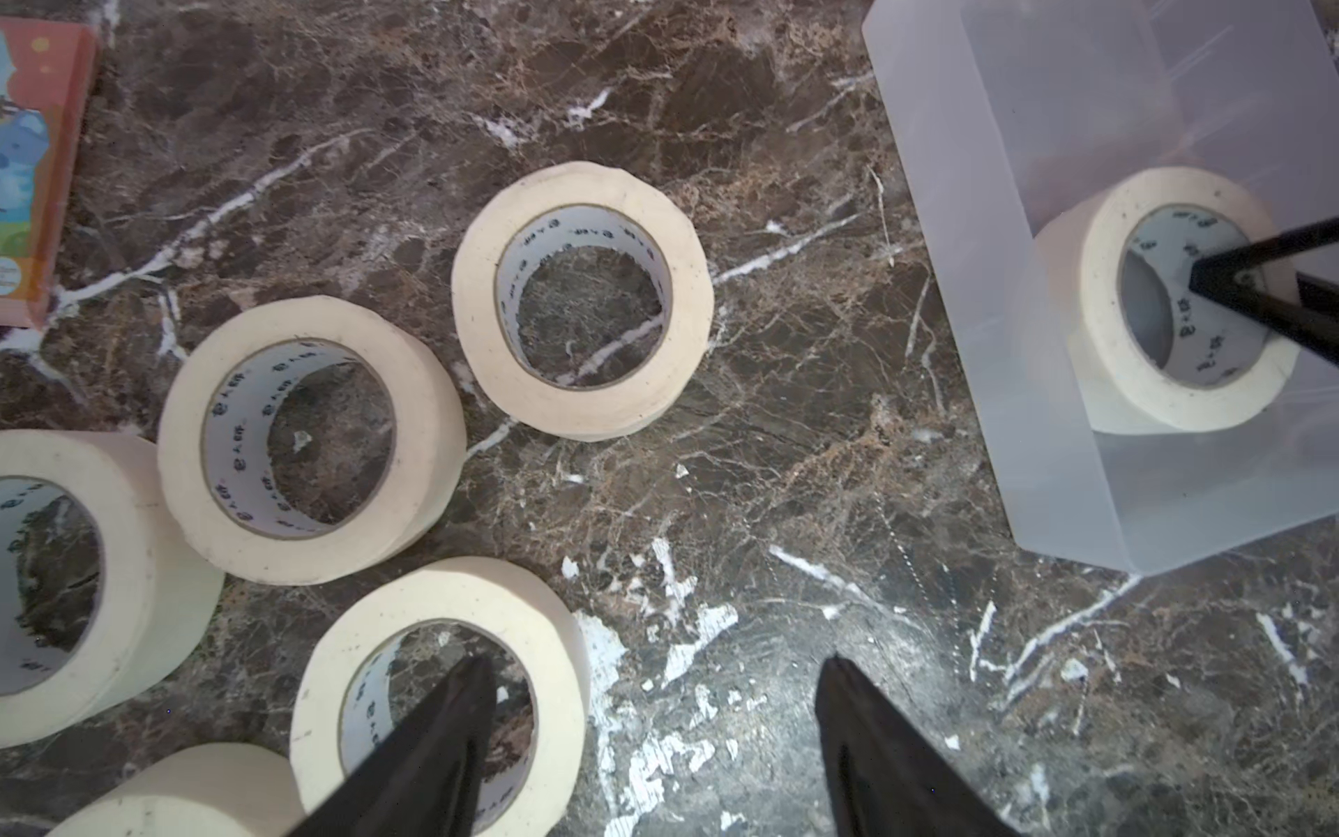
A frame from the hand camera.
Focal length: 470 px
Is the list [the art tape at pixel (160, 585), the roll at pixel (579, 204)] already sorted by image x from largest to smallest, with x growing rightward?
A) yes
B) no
B
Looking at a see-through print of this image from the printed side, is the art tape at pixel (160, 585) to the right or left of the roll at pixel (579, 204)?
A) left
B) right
A
